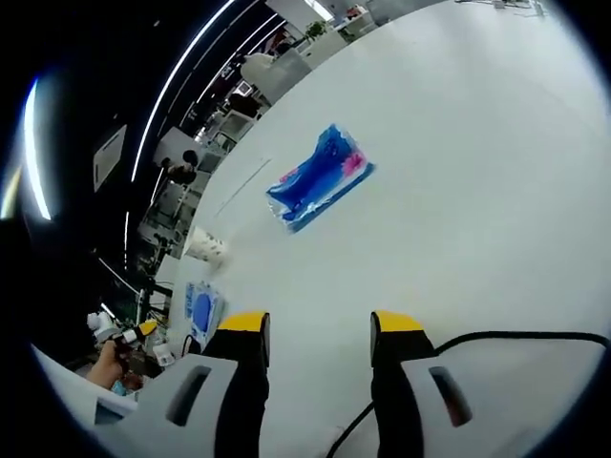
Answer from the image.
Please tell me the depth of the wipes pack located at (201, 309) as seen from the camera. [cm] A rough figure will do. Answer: 34 cm
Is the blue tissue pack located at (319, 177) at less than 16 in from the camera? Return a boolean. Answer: True
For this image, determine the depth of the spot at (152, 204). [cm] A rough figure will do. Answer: 424 cm
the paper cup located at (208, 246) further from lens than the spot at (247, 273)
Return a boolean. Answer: True
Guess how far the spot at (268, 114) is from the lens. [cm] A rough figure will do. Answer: 80 cm
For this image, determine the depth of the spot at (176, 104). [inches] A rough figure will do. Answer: 156 in
